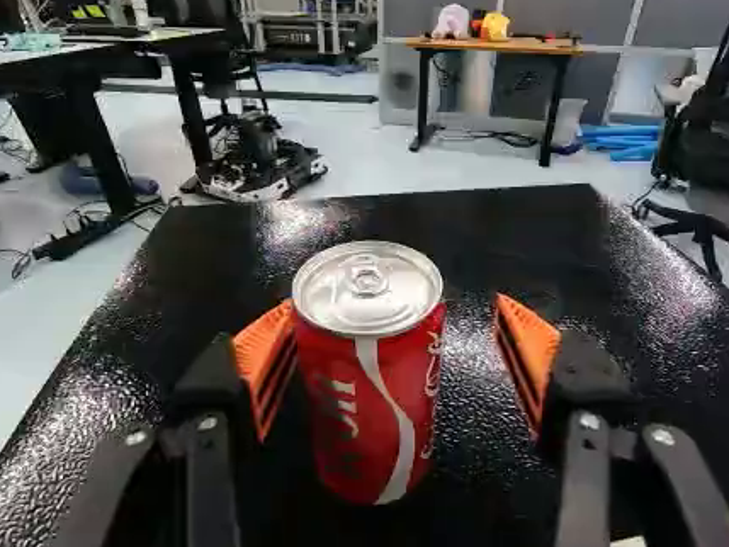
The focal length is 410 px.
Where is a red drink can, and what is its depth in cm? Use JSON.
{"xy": [371, 383], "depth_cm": 13.7}
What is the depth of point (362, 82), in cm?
458.5
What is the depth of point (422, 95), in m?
2.754
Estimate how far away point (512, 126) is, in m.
3.022
